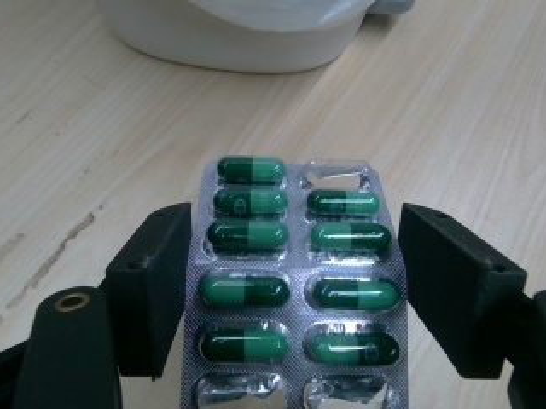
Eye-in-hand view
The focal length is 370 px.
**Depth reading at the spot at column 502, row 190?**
Somewhere near 21.9cm.

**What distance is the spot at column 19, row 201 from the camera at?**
About 20.2cm from the camera.

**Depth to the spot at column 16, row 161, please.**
The depth is 21.2cm.

